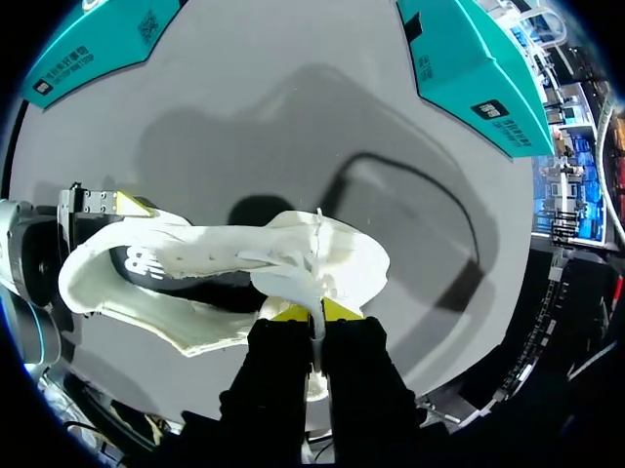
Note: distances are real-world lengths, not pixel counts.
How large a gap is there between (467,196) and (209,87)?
406 mm

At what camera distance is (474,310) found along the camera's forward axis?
0.326 metres

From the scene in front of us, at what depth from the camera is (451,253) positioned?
0.916ft

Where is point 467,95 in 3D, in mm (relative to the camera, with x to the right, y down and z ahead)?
(215, -183, 187)

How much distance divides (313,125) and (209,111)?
0.384ft

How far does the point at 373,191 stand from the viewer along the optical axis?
0.232 meters

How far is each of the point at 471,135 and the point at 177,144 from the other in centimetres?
45.5

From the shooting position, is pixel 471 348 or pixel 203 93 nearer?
pixel 203 93

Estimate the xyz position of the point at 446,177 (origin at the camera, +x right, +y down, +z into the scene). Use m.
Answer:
(0.200, -0.072, 0.262)

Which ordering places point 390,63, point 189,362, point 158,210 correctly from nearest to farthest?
point 158,210, point 189,362, point 390,63

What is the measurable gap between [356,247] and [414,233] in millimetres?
124

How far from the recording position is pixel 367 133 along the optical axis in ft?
0.733

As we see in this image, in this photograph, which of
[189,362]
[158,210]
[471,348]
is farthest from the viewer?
[471,348]

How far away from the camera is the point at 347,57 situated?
0.679 ft

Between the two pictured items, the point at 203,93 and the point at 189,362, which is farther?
the point at 189,362

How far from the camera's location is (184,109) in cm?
16.9

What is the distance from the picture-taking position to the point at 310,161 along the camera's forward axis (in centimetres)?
21.0

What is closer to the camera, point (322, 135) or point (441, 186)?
point (322, 135)

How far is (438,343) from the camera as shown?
304 millimetres

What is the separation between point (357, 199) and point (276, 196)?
0.294ft

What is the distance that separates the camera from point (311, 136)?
0.682ft

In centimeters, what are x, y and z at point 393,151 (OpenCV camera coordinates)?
(9.8, -9.2, 23.4)

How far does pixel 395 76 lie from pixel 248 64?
8.00 inches
